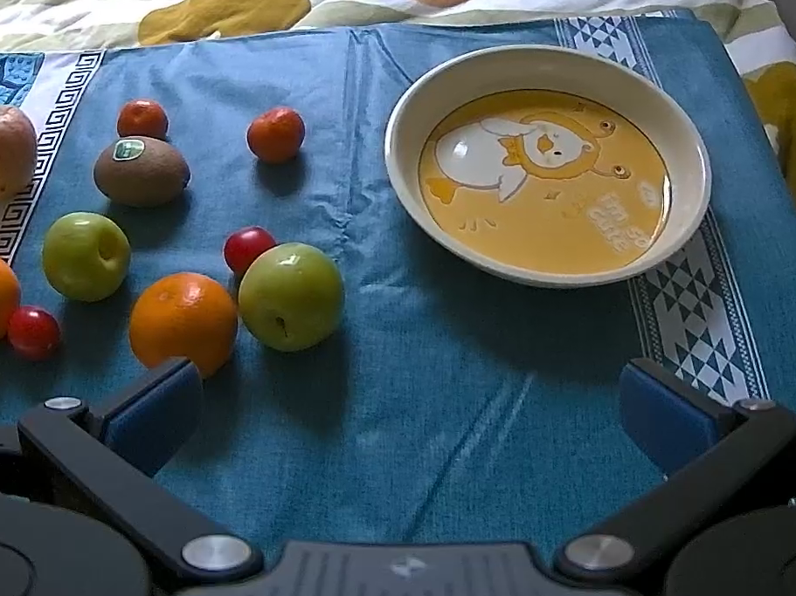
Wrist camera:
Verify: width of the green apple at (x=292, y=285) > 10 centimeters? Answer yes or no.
no
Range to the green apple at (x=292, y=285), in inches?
approx. 12.5 inches
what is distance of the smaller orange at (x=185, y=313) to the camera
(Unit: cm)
approx. 31.1 centimeters
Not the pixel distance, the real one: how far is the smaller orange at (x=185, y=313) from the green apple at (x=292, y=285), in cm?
approx. 5.6 centimeters
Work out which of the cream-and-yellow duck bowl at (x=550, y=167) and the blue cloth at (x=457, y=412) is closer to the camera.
the blue cloth
